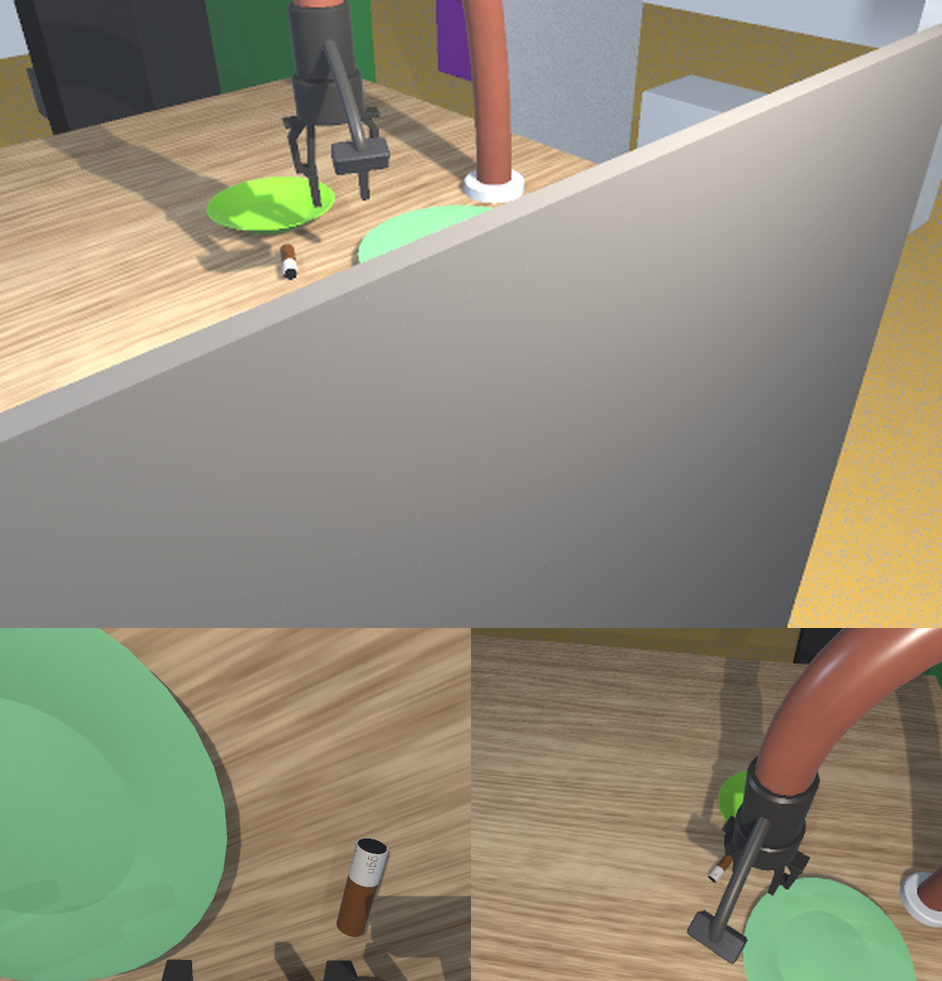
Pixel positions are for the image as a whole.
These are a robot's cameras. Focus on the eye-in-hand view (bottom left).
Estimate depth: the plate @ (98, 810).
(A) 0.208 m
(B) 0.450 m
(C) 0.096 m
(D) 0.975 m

A

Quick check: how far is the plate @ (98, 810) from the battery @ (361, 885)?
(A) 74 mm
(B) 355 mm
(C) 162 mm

C

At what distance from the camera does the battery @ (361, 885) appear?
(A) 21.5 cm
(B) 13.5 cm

A

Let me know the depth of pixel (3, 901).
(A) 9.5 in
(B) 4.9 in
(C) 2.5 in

A

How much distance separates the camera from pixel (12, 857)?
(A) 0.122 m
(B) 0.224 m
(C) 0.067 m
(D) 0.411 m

B

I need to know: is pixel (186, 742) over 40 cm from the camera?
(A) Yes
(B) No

B

